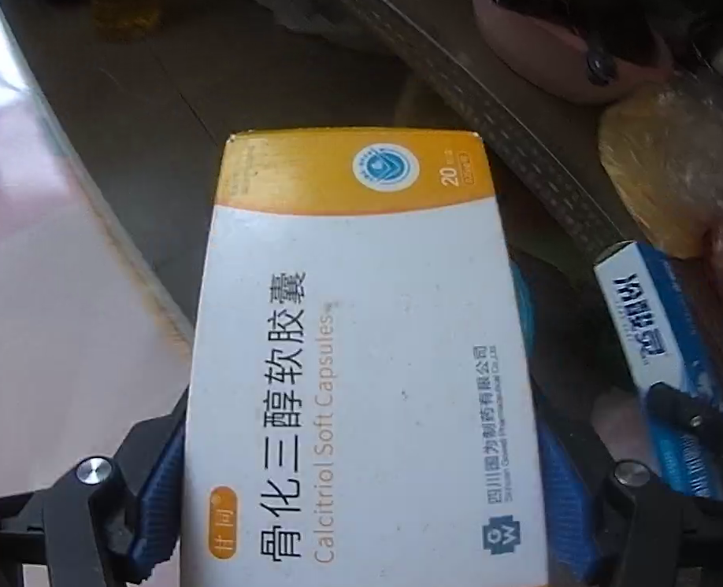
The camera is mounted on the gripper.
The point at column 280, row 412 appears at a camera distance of 9.4 cm.
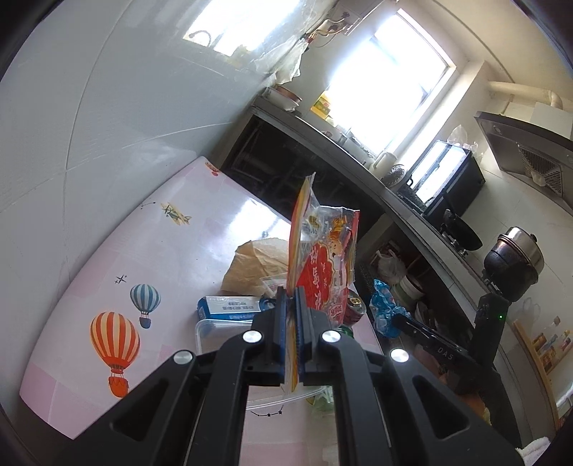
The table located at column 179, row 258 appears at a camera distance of 31.9 cm.
